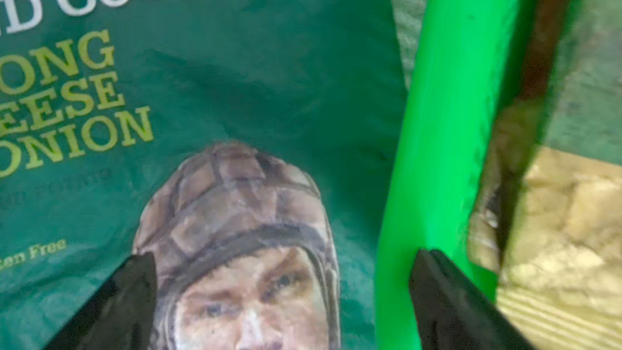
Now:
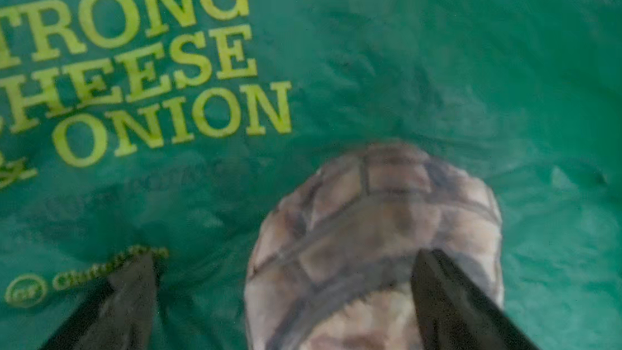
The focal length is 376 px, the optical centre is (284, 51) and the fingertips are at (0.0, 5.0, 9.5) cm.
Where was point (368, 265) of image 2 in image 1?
[229, 239]
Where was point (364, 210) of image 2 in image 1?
[219, 195]
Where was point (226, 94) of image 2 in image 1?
[105, 119]
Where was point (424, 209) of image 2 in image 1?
[264, 191]
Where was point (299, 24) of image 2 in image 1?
[150, 67]
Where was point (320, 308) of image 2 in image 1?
[192, 274]
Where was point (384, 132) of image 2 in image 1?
[222, 134]
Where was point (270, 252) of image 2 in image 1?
[149, 233]
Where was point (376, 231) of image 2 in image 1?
[232, 211]
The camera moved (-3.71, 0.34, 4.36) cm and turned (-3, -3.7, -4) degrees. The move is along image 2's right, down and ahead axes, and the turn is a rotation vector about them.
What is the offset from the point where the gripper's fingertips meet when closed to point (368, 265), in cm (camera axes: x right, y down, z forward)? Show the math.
Same point in image 1: (229, 239)
Lens distortion: small
Corrected for the turn = (229, 239) rotated by (3, 3.7, 4) degrees = (243, 210)
Parallax in x = 243 - 368 = -125 px
Pixels from centre = 243 - 284 = -41 px
Depth = (focal length * move right - pixels from centre * move ahead) / parallax = (376 * (-3.71) - (-41) * 4.36) / (-125) = (-1394.96 - (-178.76)) / (-125) = -1216.2 / (-125) = 9.7 cm
Right of the camera ≈ 2.2 cm
Down from the camera ≈ 5.2 cm
From the fingertips = (right, down, depth) - fingertips = (2.2, 5.2, 9.7) - (0.0, 5.0, 9.5) = (2.2, 0.2, 0.2) cm
Would the fingertips close on that exact spot? maybe
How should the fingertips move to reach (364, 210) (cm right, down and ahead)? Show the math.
Same point in image 1: (219, 195)
Lens distortion: small
Corrected for the turn = (219, 195) rotated by (3, 3.7, 4) degrees = (236, 168)
Parallax in x = 236 - 364 = -128 px
Pixels from centre = 236 - 284 = -48 px
Depth = (focal length * move right - pixels from centre * move ahead) / parallax = (376 * (-3.71) - (-48) * 4.36) / (-128) = (-1394.96 - (-209.28)) / (-128) = -1185.68 / (-128) = 9.3 cm
Right of the camera ≈ 2.0 cm
Down from the camera ≈ 3.6 cm
From the fingertips = (right, down, depth) - fingertips = (2.0, 3.6, 9.3) - (0.0, 5.0, 9.5) = (2.0, -1.4, -0.2) cm
Would the fingertips close on that exact spot? maybe
